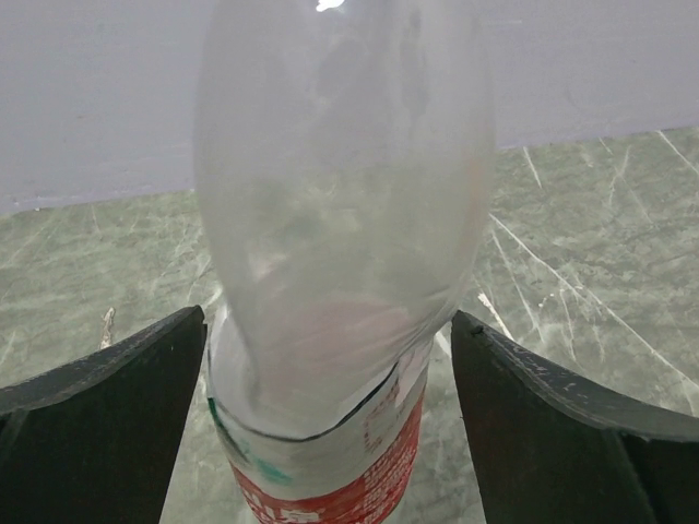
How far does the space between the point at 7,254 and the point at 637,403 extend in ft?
1.191

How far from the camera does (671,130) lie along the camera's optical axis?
0.467 m

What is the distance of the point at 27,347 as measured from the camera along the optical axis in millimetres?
257

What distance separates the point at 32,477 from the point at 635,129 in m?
0.533

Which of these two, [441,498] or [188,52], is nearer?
[441,498]

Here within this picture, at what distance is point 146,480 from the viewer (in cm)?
11.0

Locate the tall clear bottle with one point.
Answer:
(343, 217)

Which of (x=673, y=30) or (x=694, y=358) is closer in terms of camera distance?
(x=694, y=358)

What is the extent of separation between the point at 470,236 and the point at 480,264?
0.094ft

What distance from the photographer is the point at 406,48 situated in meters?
0.349

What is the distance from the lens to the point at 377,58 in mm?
339

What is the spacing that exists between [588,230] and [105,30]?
35.5cm

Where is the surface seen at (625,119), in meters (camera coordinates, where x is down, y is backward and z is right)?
(-0.136, -0.449, 0.263)

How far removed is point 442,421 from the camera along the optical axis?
230 millimetres

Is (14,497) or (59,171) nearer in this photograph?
(14,497)

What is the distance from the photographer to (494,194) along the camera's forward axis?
37.5cm

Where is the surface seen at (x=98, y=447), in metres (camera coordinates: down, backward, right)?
(0.035, -0.089, -0.048)

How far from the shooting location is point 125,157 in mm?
348
